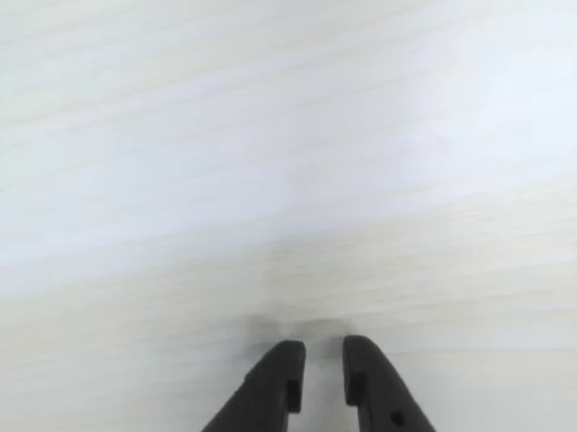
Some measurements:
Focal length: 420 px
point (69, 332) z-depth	14.3 centimeters
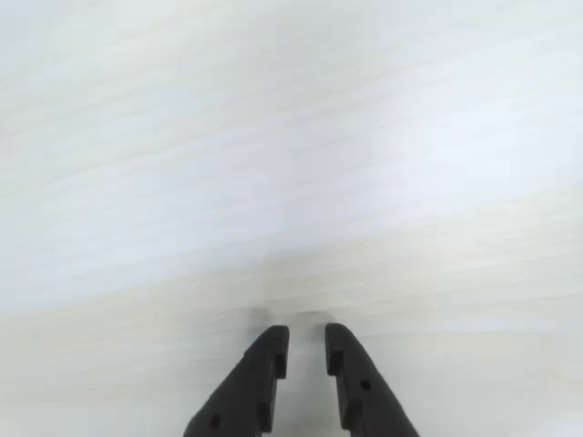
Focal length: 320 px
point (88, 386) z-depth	15.3 centimeters
